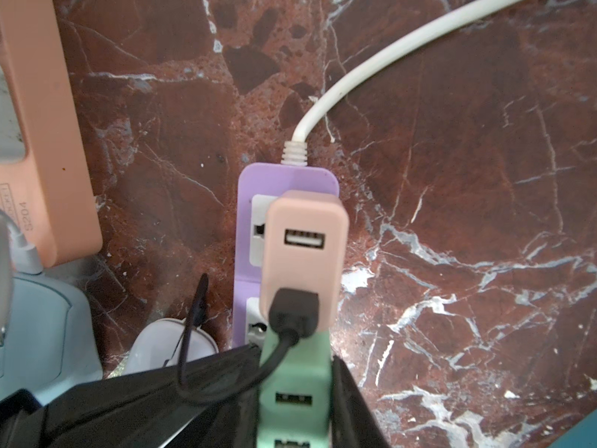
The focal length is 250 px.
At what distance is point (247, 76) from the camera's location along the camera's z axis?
143 millimetres

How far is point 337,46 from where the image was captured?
13.7cm

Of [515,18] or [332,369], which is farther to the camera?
[515,18]

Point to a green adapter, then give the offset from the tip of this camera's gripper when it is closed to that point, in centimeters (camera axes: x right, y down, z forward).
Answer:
(295, 380), offset (0.1, -0.6, -1.8)

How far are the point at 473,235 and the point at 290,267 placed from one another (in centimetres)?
12.4

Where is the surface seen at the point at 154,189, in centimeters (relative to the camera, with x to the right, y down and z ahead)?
(-9.1, -2.1, 15.7)

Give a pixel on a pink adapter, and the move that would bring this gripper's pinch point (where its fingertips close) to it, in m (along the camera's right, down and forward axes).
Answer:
[302,252], offset (0.003, -0.043, -0.017)

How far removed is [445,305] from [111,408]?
0.172 m

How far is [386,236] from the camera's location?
15.1 cm

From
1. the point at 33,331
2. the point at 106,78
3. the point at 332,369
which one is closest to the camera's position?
the point at 332,369

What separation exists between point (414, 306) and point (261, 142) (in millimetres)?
131

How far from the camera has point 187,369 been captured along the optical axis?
11.1cm

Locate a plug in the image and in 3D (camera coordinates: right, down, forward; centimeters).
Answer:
[294,310], at (-0.1, 2.3, 7.2)

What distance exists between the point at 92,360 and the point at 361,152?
211 mm

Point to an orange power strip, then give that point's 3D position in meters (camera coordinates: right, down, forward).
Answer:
(43,116), at (-0.139, -0.055, 0.134)

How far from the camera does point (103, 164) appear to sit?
0.157 metres

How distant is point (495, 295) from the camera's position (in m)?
0.152

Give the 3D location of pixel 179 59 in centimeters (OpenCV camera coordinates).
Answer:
(-6.9, -8.9, 14.4)

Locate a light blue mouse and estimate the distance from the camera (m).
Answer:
[35,330], 0.126 m

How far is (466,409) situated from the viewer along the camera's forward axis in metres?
0.165

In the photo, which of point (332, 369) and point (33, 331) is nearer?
point (332, 369)

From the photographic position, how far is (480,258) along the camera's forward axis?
0.149m
